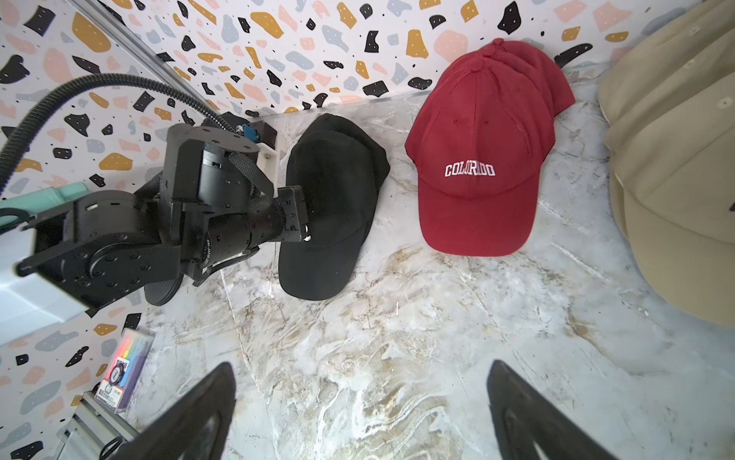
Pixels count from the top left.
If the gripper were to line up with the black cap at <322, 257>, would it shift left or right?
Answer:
left
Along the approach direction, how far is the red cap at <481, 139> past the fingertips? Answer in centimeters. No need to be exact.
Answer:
29 centimeters
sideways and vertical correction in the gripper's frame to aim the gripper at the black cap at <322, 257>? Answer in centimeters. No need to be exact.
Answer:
7 centimeters left and 15 centimeters down
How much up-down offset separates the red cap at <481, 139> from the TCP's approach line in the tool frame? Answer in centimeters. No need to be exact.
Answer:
3 centimeters up
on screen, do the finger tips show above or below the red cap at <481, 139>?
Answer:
below
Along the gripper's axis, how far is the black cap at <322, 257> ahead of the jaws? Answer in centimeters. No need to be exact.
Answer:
32 centimeters
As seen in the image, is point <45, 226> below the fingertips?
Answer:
no
